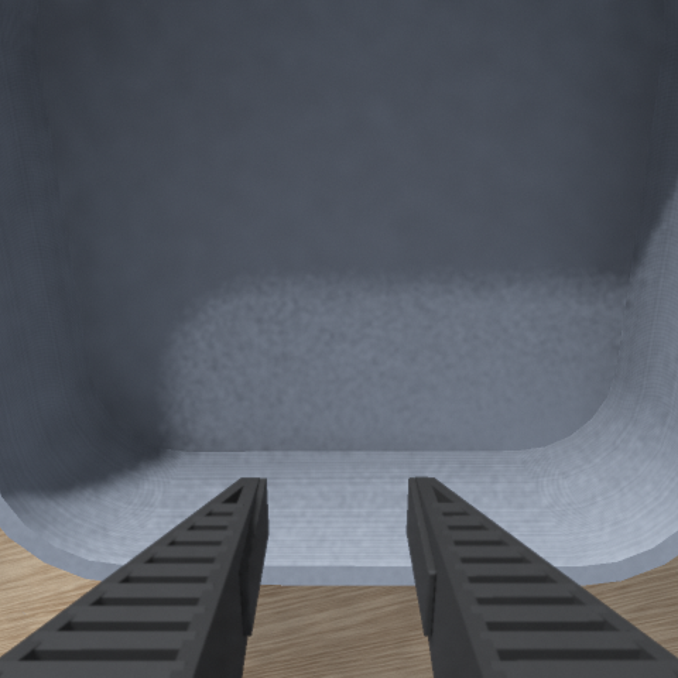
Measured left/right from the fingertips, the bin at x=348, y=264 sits 0.004 meters to the right.
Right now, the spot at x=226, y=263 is 0.123 meters from the gripper tips.
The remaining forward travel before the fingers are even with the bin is 0.111 meters.
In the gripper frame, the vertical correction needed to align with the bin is 0.026 meters up.
